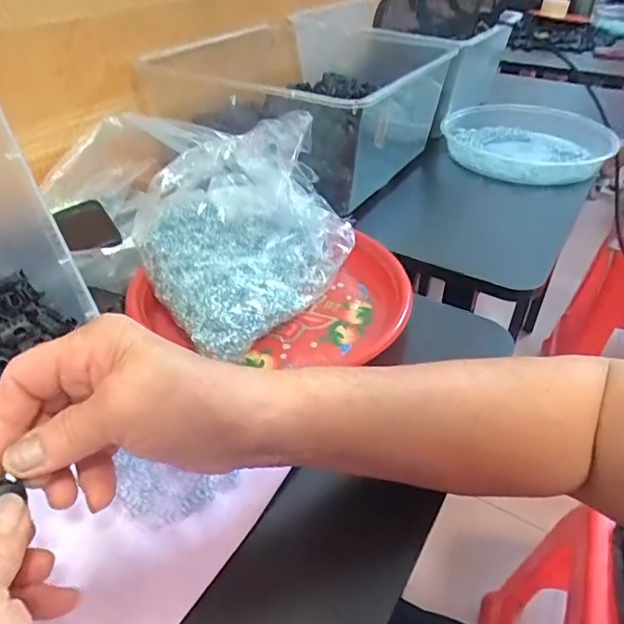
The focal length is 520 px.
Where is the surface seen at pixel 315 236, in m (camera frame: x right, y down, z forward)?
(0.003, -0.072, 0.497)

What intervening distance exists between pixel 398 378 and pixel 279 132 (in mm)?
268

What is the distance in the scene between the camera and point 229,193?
1.607ft

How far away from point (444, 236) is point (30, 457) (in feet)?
2.384

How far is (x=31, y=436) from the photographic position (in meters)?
0.238

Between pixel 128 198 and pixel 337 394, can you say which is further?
pixel 128 198

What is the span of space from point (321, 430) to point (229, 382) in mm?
52

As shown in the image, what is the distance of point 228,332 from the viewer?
0.403 meters

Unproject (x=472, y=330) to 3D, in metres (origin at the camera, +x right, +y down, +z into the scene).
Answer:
(0.150, 0.017, 0.490)

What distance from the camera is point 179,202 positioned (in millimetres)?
498

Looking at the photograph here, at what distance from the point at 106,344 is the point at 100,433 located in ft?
0.127

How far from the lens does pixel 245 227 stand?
49.8cm

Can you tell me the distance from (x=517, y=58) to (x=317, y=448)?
118.9 cm

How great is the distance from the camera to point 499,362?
0.318 meters

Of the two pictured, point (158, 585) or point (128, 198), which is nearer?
point (158, 585)

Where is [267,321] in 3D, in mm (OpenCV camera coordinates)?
(-36, 8, 425)

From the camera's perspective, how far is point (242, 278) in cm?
42.8

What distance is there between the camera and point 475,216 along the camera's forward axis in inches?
30.93

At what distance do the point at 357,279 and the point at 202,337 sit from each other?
0.567 feet

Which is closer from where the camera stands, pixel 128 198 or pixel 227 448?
pixel 227 448

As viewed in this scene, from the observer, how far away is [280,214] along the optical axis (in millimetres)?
484

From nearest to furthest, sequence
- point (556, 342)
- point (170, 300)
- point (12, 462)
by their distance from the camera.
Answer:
1. point (12, 462)
2. point (170, 300)
3. point (556, 342)

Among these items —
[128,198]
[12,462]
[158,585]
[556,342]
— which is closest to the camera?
[12,462]
